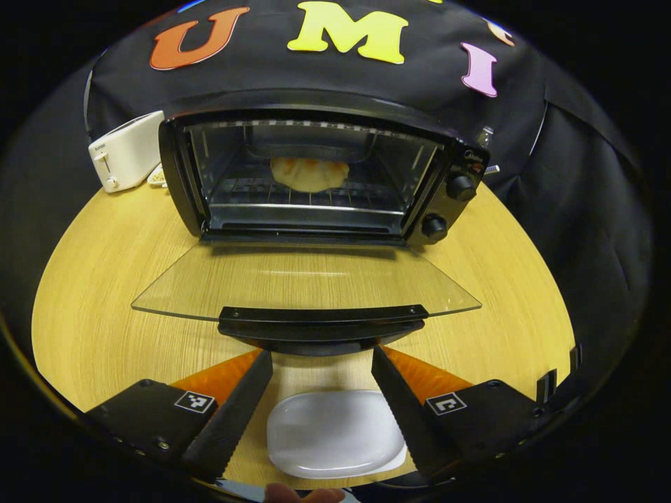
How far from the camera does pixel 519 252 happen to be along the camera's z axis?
0.339 m

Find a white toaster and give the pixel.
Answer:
(124, 150)

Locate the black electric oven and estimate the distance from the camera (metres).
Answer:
[316,119], 0.147 metres

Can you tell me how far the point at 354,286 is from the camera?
24.5cm

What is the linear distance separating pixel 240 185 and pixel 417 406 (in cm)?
30.6

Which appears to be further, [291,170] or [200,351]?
[291,170]

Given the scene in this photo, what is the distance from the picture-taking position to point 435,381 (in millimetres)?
87

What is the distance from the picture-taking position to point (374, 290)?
0.245 metres

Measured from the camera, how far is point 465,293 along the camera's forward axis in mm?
259

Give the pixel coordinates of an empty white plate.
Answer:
(333, 434)

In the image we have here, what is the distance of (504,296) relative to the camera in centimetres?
26.3

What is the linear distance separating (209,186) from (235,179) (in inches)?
2.37

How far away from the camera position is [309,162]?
0.238m

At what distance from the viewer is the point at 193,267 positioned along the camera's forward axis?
0.227 meters

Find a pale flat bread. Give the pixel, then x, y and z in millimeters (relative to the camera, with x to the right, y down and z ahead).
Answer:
[309, 174], at (-28, -99, 238)

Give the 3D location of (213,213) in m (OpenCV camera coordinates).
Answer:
(-0.143, -0.052, 0.232)

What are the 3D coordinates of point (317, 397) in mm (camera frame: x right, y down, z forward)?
(-14, 140, 151)

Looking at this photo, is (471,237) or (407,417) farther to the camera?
(471,237)

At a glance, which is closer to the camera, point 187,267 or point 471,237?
point 187,267

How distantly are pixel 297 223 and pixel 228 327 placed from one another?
0.156m
